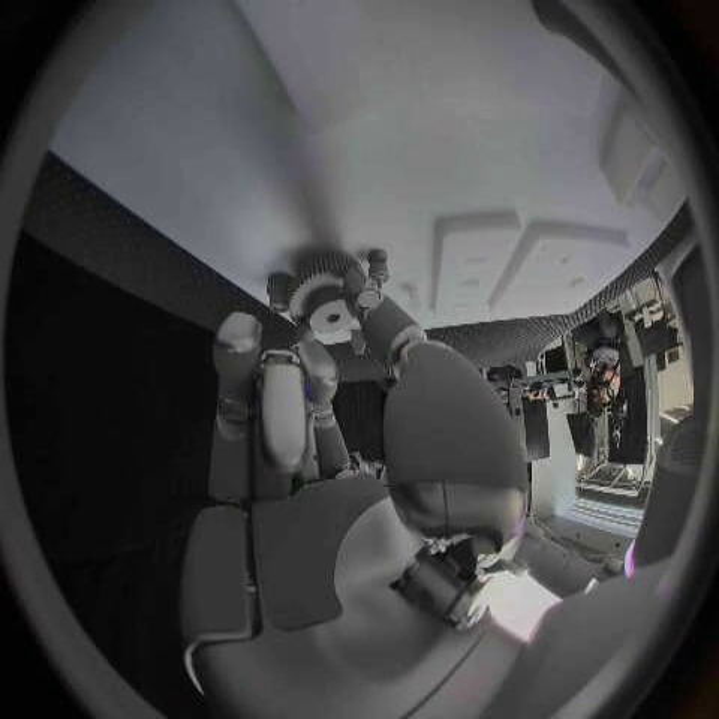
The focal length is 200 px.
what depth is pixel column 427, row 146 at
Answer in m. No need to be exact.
Roughly 0.06 meters.
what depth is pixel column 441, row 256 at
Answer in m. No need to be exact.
Roughly 0.12 meters.
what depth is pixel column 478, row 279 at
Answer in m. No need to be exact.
Roughly 0.15 meters.
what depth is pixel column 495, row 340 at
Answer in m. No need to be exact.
Roughly 0.32 meters.
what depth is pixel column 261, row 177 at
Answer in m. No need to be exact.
Roughly 0.07 meters.
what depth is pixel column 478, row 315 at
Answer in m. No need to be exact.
Roughly 0.21 meters.
